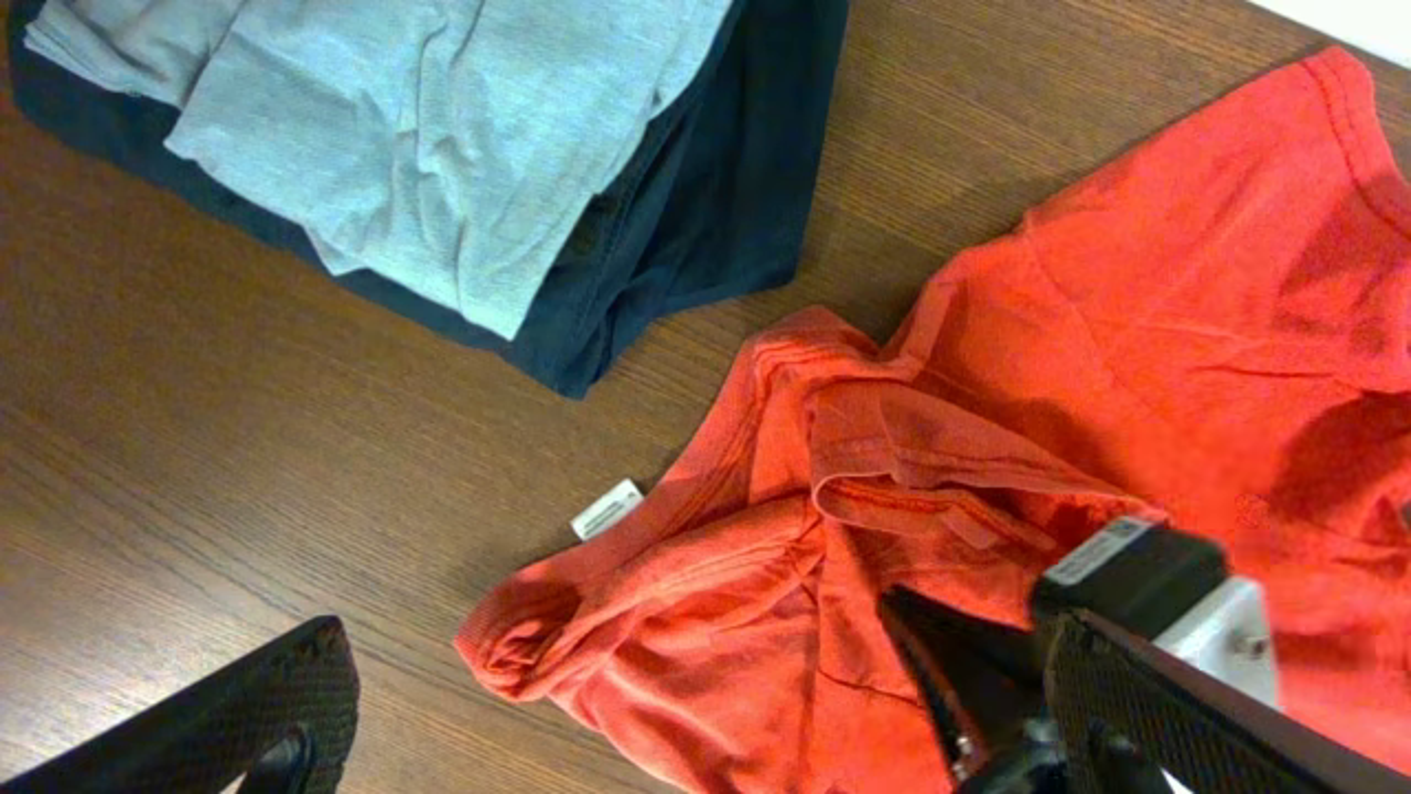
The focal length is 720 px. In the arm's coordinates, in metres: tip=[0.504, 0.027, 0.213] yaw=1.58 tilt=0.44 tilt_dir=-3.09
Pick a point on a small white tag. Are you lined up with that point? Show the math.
Small white tag: at (607, 512)
Spot straight below the gripper: (717, 467)
Offset right in the picture ≈ -0.048 m
Offset up in the picture ≈ -0.022 m
Picture right, in the arm's axes = (cos(yaw), sin(yaw)) = (cos(1.58), sin(1.58)) = (-0.009, 1.000)
Picture up, in the arm's axes = (-sin(yaw), cos(yaw)) = (-1.000, -0.009)
Move = offset right × picture right + offset up × picture up = -0.048 × (-0.009, 1.000) + (-0.022) × (-1.000, -0.009) = (0.022, -0.048) m
New position = tip + move = (0.504, 0.027) + (0.022, -0.048) = (0.526, -0.021) m
Length of the move = √(0.022² + (-0.048)²) = 0.053 m
Lined up (within 0.02 m)? 0.053 ≥ 0.02, so no
